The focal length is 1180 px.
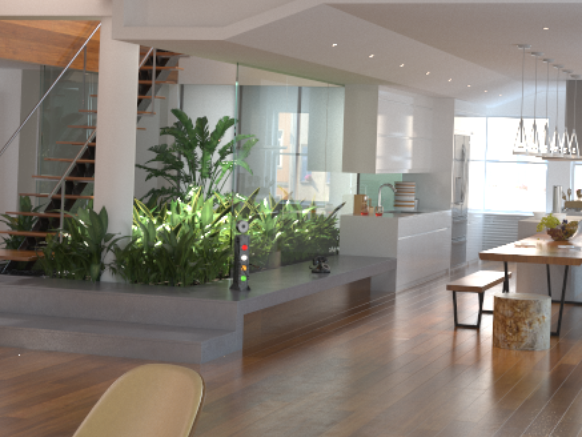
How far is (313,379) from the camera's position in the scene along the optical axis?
7924 mm

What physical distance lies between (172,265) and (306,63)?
6.82 feet

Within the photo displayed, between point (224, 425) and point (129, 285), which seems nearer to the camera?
point (224, 425)

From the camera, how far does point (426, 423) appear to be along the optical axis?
22.0 feet

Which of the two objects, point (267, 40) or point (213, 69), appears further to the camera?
point (213, 69)

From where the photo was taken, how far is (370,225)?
1306 cm

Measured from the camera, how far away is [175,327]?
9057 mm

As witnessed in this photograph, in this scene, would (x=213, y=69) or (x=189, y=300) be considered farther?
(x=213, y=69)

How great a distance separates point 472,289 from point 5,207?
6.30 m

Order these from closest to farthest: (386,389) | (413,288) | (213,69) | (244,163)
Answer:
(386,389) → (244,163) → (413,288) → (213,69)

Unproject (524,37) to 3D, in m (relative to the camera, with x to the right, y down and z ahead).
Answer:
(1.96, -1.52, 9.76)

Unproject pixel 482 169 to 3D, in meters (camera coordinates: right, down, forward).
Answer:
(2.79, -0.70, 17.04)

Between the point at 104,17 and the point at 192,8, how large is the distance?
5.42ft

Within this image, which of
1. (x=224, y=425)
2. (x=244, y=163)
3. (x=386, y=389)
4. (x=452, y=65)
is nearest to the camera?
(x=224, y=425)

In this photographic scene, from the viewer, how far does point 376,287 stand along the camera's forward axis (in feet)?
42.9

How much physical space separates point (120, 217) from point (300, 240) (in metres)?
2.54

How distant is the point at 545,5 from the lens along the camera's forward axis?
7.66 metres

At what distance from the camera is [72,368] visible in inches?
321

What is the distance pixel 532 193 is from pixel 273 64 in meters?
8.04

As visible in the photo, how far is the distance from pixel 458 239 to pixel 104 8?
283 inches

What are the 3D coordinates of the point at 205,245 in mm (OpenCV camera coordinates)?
(-722, 228, 10277)

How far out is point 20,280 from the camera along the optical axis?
994cm

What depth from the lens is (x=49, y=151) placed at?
12.2m
